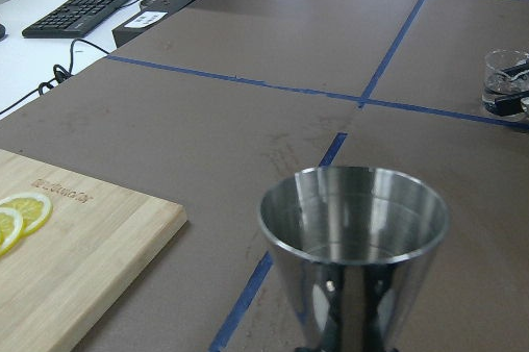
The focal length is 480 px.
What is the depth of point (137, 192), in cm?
43.3
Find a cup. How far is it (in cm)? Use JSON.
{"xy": [509, 69], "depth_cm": 52.4}
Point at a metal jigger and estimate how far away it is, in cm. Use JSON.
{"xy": [354, 233], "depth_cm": 20.7}
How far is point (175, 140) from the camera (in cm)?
52.8
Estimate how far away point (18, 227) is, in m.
0.391
